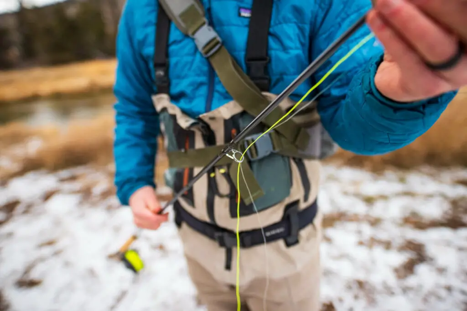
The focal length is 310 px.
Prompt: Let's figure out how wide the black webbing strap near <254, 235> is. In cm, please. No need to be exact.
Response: 4 centimetres

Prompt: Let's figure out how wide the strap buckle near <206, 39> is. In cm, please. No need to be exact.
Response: 6 centimetres

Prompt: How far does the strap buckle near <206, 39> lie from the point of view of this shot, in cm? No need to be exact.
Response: 73 centimetres

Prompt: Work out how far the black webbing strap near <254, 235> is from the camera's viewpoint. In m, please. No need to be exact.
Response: 0.86 metres

